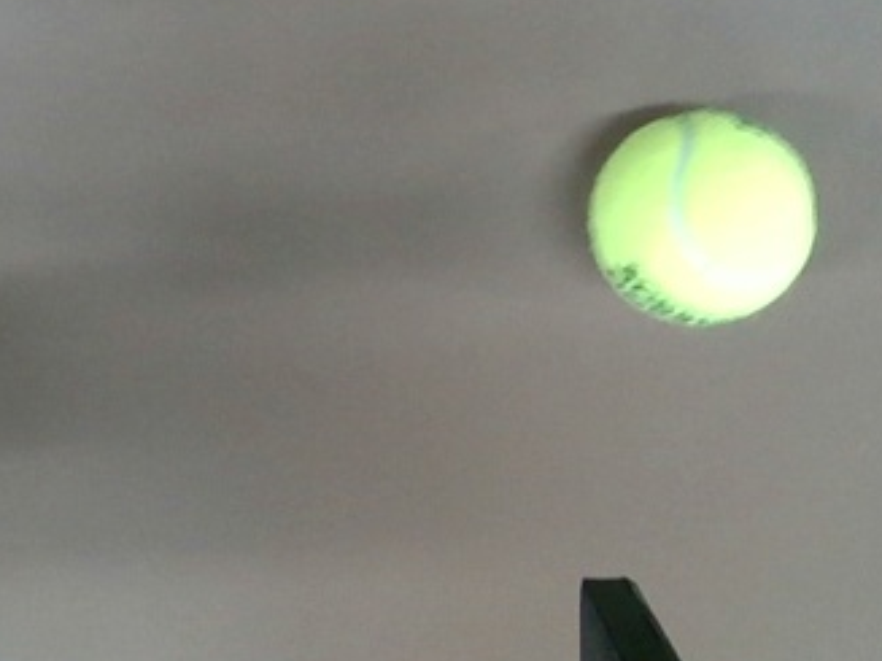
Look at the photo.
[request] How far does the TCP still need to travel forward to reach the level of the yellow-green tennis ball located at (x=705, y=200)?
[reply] I'd say 14.6 cm.
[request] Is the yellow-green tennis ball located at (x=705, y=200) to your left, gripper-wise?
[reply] nope
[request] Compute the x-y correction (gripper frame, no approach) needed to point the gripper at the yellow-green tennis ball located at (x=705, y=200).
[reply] It's 11.8 cm to the right and 4.9 cm up.
